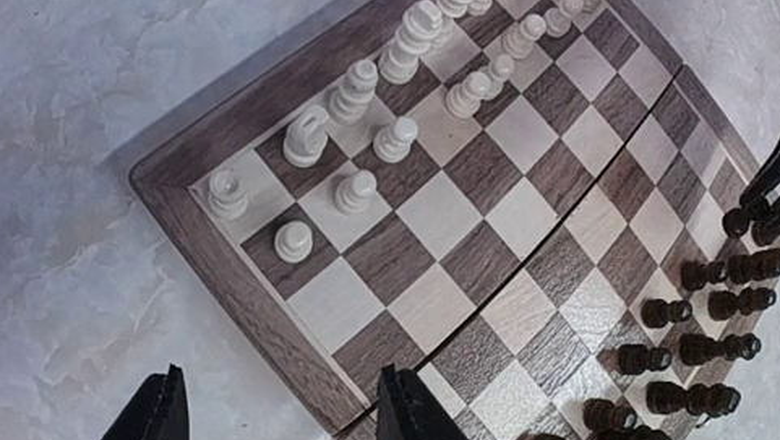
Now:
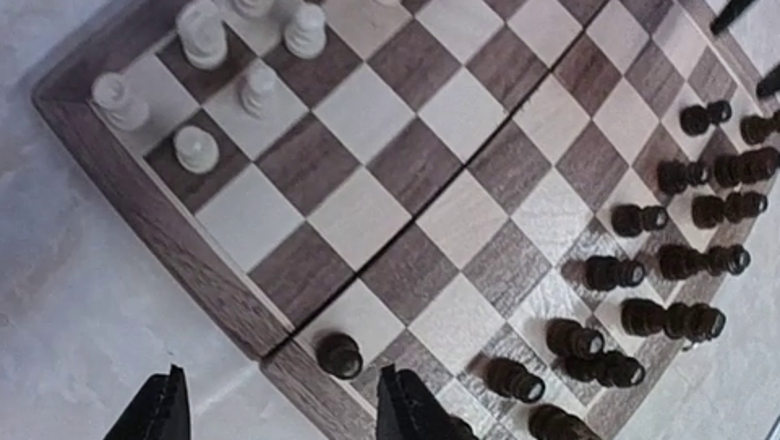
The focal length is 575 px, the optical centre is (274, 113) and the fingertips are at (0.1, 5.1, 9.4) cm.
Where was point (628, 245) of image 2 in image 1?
[654, 335]
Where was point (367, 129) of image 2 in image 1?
[442, 229]
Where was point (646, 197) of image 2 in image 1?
[671, 293]
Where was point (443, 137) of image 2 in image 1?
[505, 238]
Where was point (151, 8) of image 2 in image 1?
[251, 105]
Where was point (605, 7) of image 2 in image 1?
[643, 123]
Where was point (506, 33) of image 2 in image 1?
[560, 147]
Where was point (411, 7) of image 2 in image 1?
[482, 120]
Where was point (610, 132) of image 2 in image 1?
[643, 236]
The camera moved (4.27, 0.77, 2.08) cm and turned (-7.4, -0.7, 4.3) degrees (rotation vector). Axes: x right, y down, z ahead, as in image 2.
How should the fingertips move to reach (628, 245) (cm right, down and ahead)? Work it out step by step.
Match in image 1: (654, 335)
Lens distortion: too large to triangulate
Estimated depth ≈ 21.6 cm
Right of the camera ≈ 15.7 cm
Down from the camera ≈ 5.9 cm
Offset = (right, down, depth) - fingertips = (15.7, 5.9, 21.6) - (0.1, 5.1, 9.4) = (15.6, 0.8, 12.2) cm
Between the fingers? no
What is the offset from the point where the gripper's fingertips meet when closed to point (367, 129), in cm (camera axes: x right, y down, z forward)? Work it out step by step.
Match in image 1: (442, 229)
Lens distortion: too large to triangulate
Estimated depth ≈ 22.5 cm
Right of the camera = (x - centre x) * depth / focal length = (367 - 274) * 22.5 / 575 = 3.6 cm
Down from the camera = (y - centre y) * depth / focal length = (129 - 113) * 22.5 / 575 = 0.6 cm
Offset = (right, down, depth) - fingertips = (3.6, 0.6, 22.5) - (0.1, 5.1, 9.4) = (3.5, -4.5, 13.1) cm
Between the fingers? no
